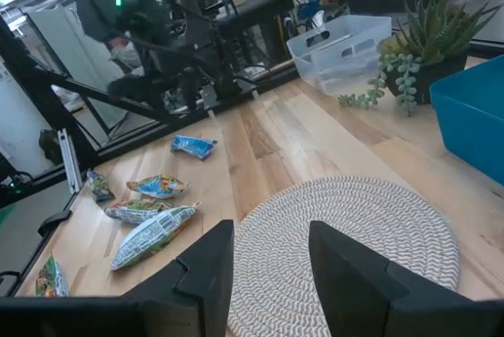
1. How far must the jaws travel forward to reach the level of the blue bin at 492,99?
23.5 cm or so.
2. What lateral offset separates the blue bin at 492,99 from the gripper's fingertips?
24.7 cm right, more or less.
